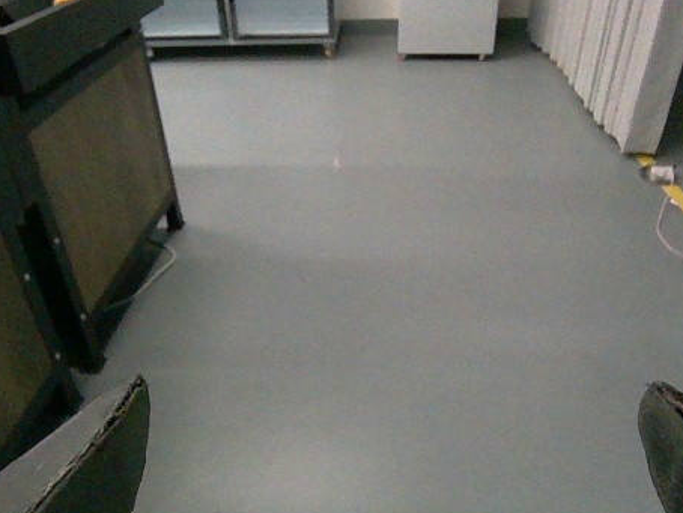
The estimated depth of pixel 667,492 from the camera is 3.6 inches.
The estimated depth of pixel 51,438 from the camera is 3.2 inches.
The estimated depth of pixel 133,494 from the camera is 3.6 inches.
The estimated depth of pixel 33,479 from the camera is 2.8 inches.
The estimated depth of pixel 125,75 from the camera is 54.5 inches.
